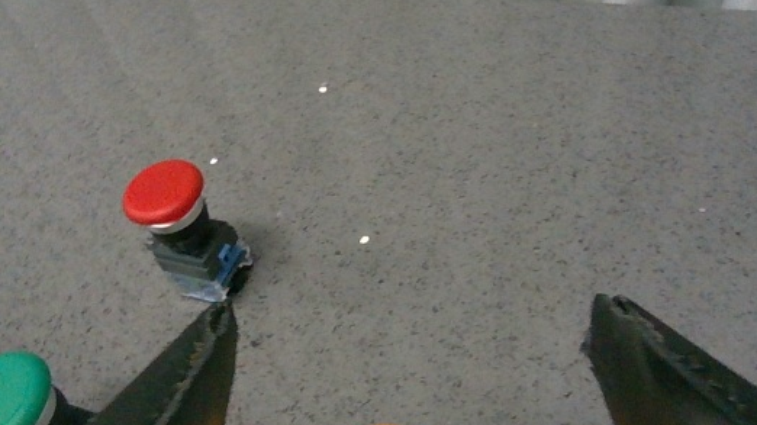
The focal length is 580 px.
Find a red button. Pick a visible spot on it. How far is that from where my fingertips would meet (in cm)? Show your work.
Where the fingertips would meet: pixel (392, 316), depth: about 10.0 cm
Red button: pixel (164, 190), depth: about 26.3 cm
Ahead = object depth - fingertip depth = 26.3 - 10.0 = 16.3 cm
Right of the fingertips: about -9.1 cm
Down from the fingertips: about -2.1 cm
Straight-line distance = sqrt(ahead^2 + right^2 + down^2) = sqrt(16.3^2 + (-9.1)^2 + (-2.1)^2) = 18.8 cm
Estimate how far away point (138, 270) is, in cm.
33.4
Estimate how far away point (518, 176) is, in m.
0.338
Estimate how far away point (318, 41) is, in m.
0.478
